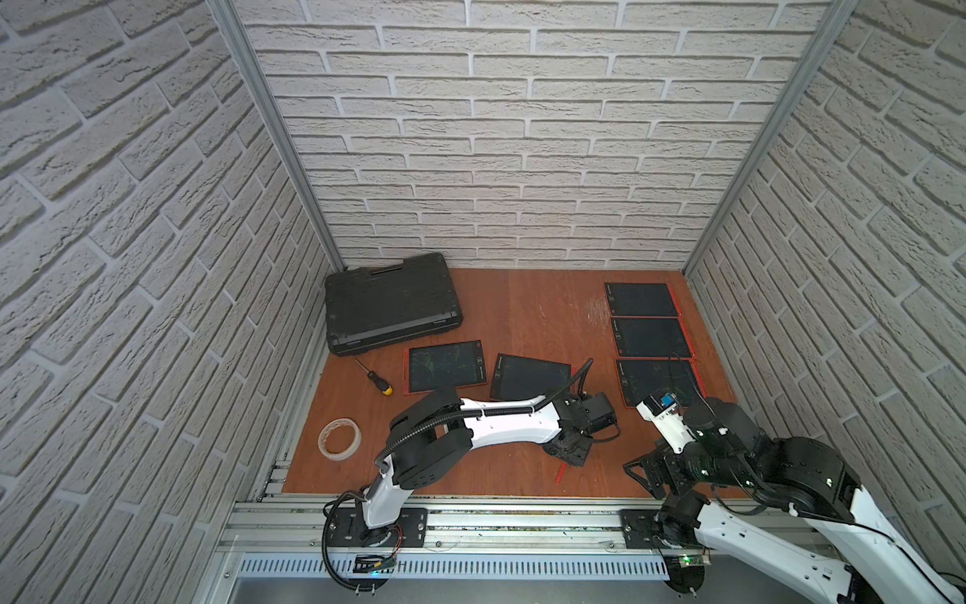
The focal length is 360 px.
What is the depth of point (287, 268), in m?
0.958
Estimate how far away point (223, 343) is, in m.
0.730
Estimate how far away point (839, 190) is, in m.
0.718
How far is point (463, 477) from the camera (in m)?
0.823
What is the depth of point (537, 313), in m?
1.120
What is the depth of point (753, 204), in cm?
96.1
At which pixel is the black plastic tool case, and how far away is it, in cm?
(416, 296), 107.8 cm
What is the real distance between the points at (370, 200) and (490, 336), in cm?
53.2
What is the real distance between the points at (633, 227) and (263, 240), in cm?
102.8
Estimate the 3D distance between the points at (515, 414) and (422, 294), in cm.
61.5
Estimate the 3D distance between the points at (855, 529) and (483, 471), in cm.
61.9
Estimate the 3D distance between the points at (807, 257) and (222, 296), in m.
1.222
